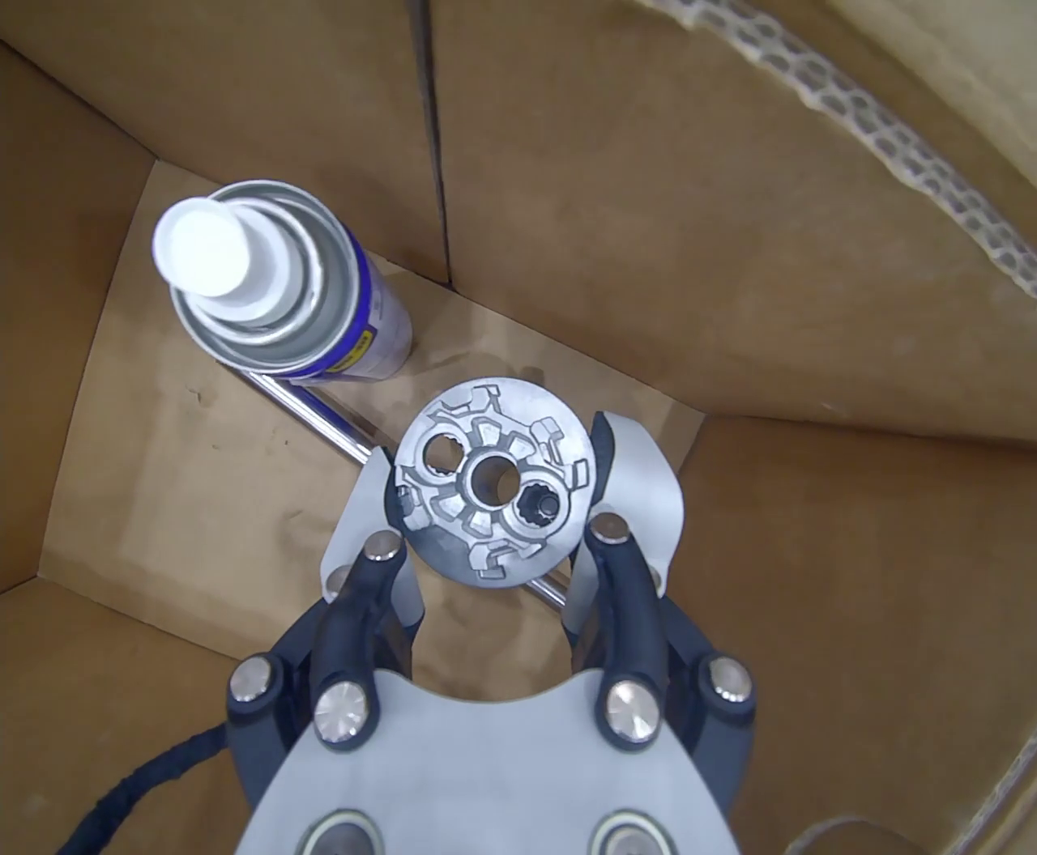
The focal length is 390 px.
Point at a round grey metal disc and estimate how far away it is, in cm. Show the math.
Pixel: (476, 535)
Endpoints: (495, 377), (495, 587)
Apparent size = 587 - 377 = 210 px
Physical size ~ 5.5 cm
Distance = focal length * physical size / apparent size = 390 * 5.5 / 210 = 10.2 cm
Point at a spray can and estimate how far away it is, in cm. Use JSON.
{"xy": [275, 289], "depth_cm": 7.9}
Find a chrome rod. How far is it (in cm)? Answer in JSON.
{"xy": [318, 414], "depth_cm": 17.5}
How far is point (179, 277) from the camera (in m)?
0.069
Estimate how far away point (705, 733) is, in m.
0.061
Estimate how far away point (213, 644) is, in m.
0.197
